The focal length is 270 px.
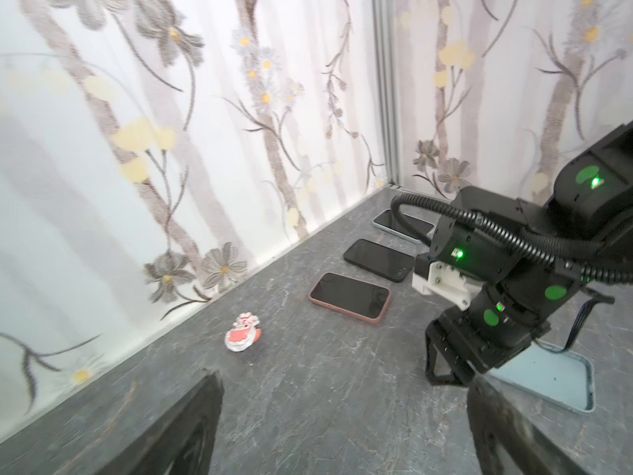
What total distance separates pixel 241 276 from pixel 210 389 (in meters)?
0.595

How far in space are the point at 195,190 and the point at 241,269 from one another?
0.665 feet

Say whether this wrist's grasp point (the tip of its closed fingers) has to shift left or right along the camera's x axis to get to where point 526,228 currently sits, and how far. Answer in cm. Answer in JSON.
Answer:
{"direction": "right", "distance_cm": 15.6}

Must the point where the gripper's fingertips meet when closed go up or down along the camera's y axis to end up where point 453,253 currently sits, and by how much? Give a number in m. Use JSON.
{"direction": "up", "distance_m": 0.037}

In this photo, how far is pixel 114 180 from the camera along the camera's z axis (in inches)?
18.99

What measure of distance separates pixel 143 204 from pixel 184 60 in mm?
250

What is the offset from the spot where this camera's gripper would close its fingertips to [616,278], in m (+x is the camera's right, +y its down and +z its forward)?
(0.197, -0.024, 0.067)

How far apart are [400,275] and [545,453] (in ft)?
1.532

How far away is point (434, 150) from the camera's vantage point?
745mm

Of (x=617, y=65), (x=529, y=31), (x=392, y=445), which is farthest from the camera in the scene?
(x=529, y=31)

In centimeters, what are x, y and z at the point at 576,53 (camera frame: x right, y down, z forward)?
(48.0, -31.8, 43.7)

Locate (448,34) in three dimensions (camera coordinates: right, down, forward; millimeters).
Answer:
(313, -447, 589)

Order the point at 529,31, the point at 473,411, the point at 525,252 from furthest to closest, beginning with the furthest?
the point at 529,31, the point at 525,252, the point at 473,411

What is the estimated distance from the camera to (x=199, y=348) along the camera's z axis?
0.499 meters

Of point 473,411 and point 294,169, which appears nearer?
point 473,411

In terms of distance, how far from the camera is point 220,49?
519mm

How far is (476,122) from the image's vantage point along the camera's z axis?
2.049 ft

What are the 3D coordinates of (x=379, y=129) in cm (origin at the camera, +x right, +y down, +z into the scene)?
(20.8, -32.4, 83.0)

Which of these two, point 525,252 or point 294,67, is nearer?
point 525,252

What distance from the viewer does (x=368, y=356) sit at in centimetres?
40.1

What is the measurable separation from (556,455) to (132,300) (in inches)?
25.04

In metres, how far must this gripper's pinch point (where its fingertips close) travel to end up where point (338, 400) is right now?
0.313

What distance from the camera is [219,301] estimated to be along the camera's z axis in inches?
23.13

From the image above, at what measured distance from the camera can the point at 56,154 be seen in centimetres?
43.5

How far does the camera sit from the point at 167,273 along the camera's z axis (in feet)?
1.869

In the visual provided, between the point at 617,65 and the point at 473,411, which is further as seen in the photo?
the point at 617,65

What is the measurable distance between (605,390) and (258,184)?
661mm
